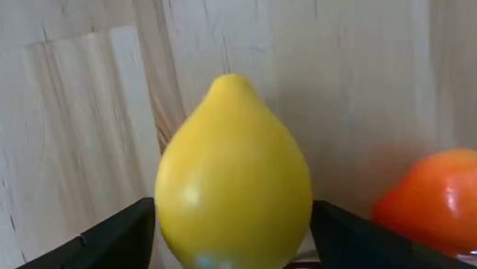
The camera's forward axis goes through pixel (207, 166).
Query: I need the 3D location of the yellow lemon in the camera's coordinate frame (x right, y down, z forward). What is it in centimeters?
Result: (0.7, 0.6, 7.5)
